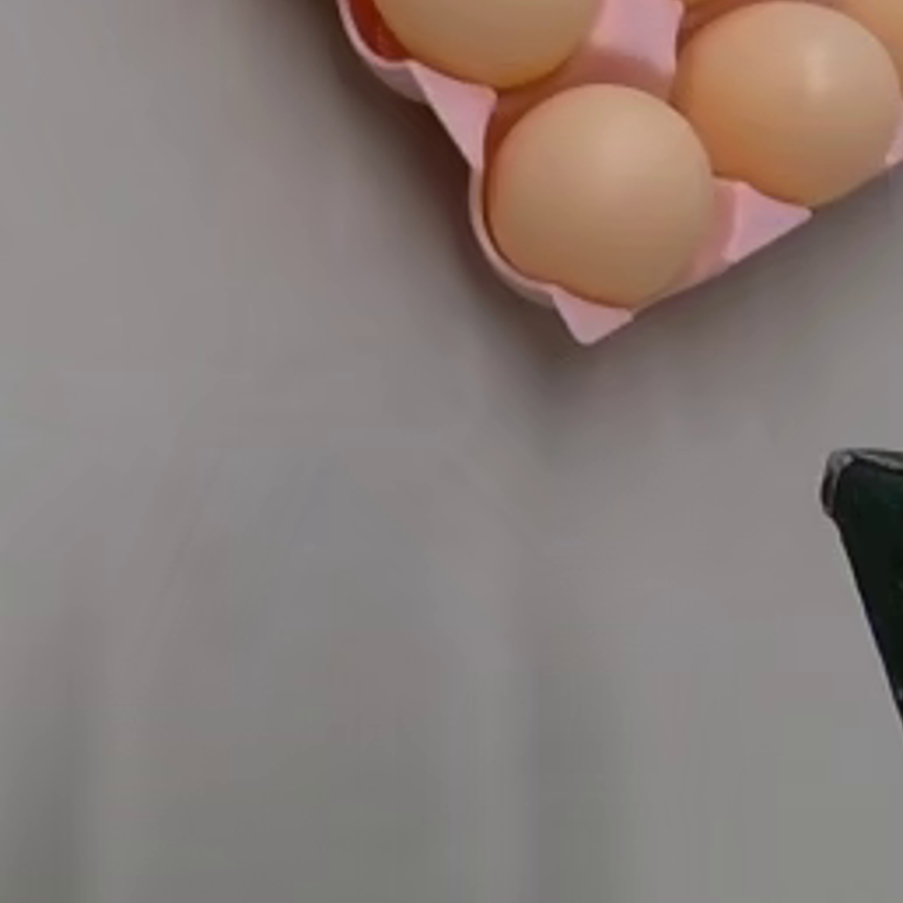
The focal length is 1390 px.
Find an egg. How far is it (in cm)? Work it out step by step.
Pixel: (785, 85)
Edges: (737, 11), (853, 186)
Span in the image = sqrt((853 - 737)^2 + (186 - 11)^2) = 210 px
True span: about 3.9 cm
Depth = focal length * true span / span in the image = 1390 * 3.9 / 210 = 25.8 cm
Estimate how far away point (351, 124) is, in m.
0.271
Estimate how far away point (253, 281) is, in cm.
25.0
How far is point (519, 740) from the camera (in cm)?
23.0
